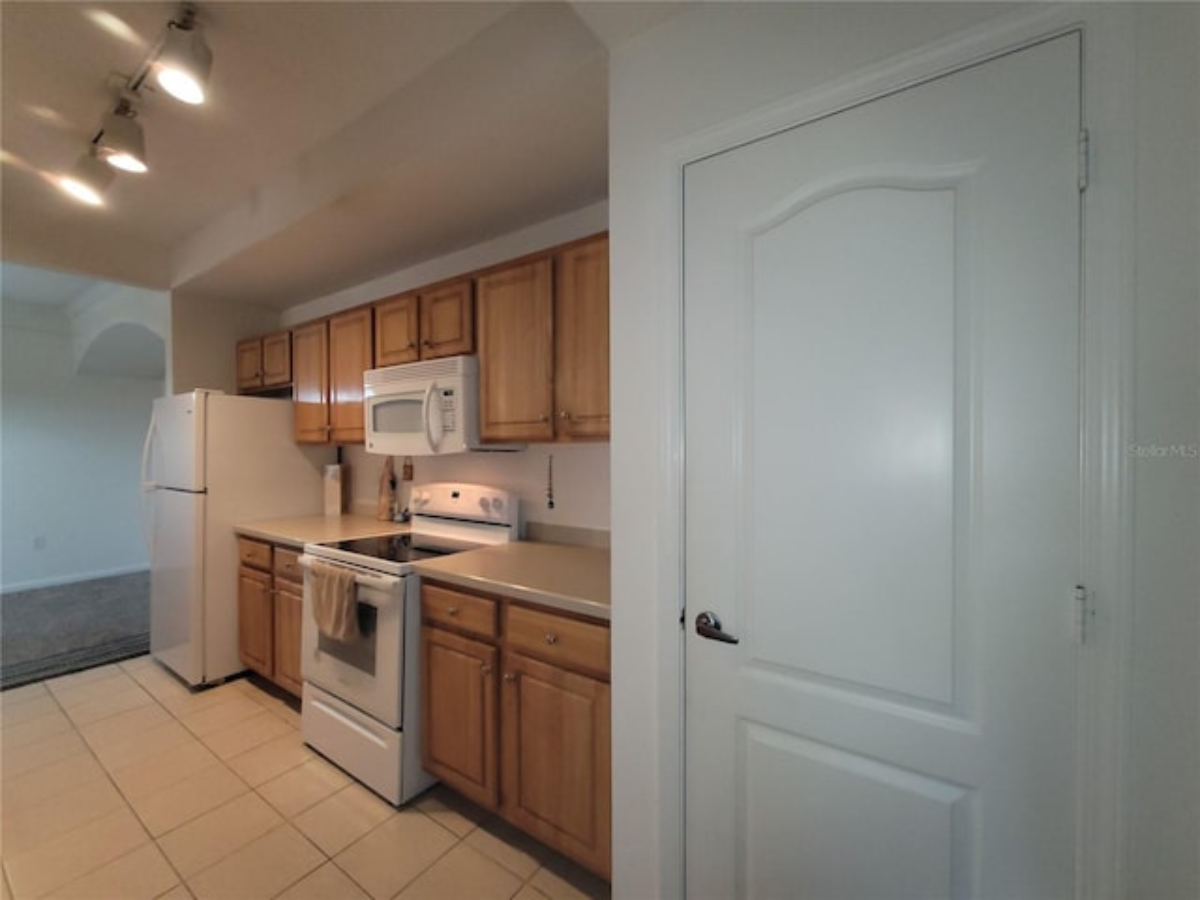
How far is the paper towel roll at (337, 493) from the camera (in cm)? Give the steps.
Edge pixels: (336, 463), (336, 516)
Actual span: about 35.1 cm
Span in the image = 516 - 463 = 53 px
Focal length: about 480 px
Distance = focal length * actual span / span in the image = 480 * 35.1 / 53 = 317.9 cm
